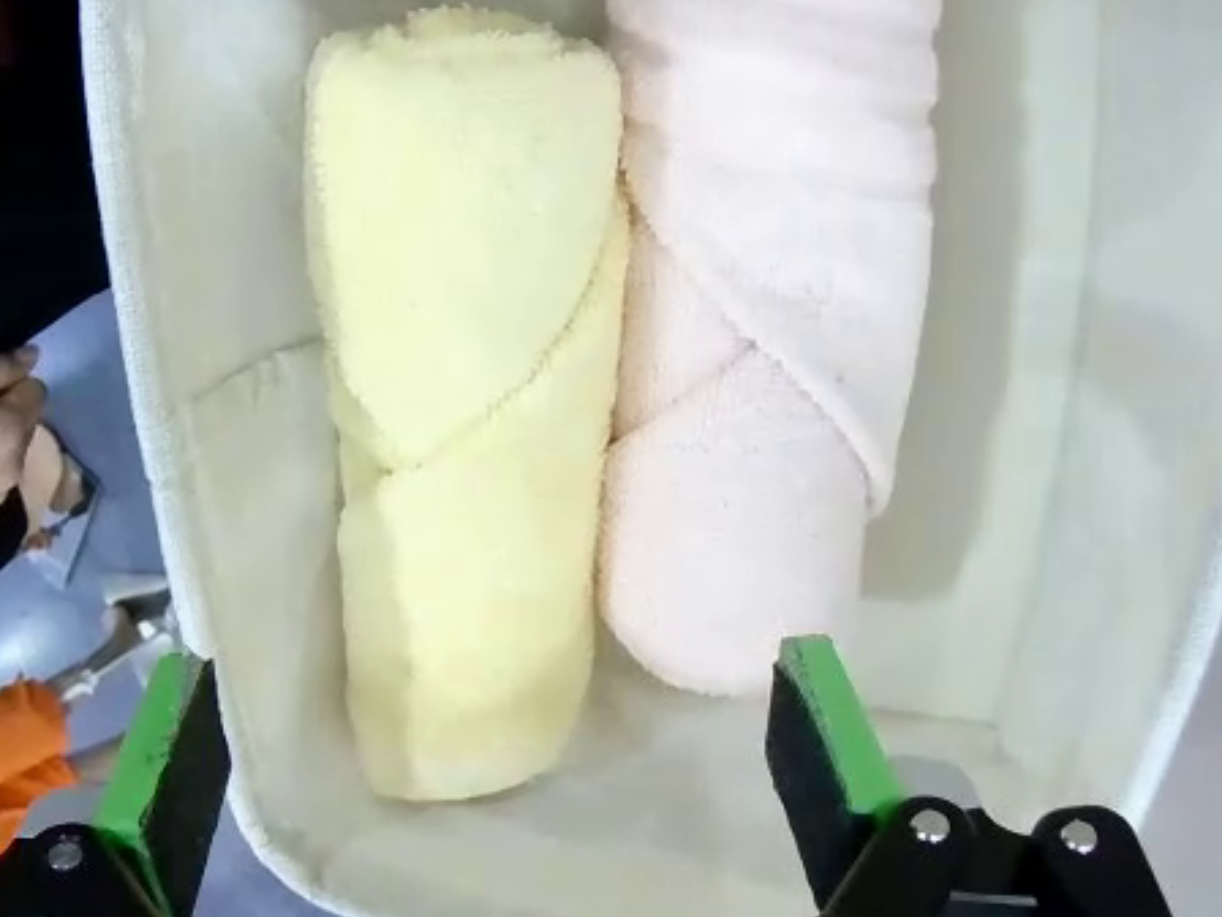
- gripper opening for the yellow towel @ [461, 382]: 0.067 metres.
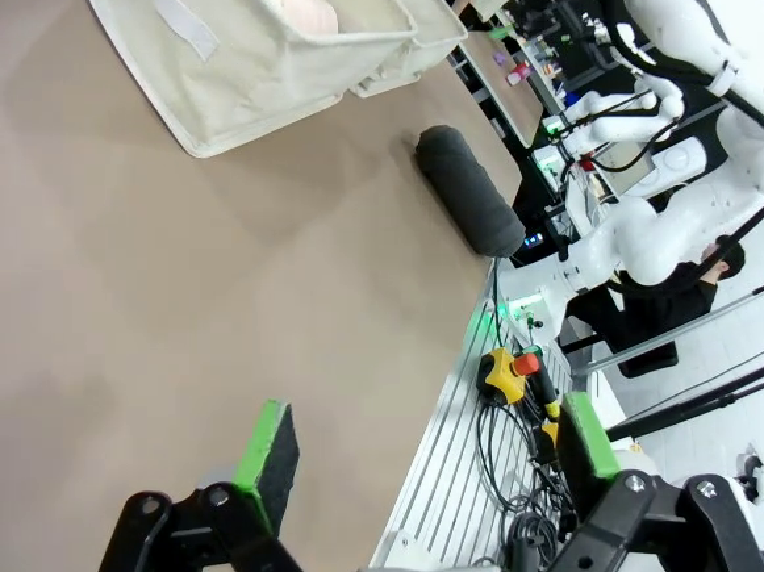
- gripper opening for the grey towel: 0.079 metres.
